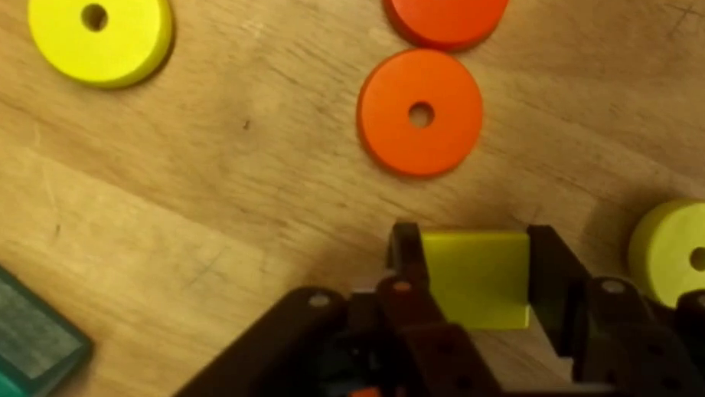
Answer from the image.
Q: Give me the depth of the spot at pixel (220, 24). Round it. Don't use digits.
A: Sixteen centimetres.
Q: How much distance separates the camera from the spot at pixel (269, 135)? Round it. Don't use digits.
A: Seventeen centimetres.
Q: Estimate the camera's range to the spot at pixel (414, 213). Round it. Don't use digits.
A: Seventeen centimetres.
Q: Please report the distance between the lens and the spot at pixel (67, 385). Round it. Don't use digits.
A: Seventeen centimetres.
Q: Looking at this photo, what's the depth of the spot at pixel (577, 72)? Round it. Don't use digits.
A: Seventeen centimetres.
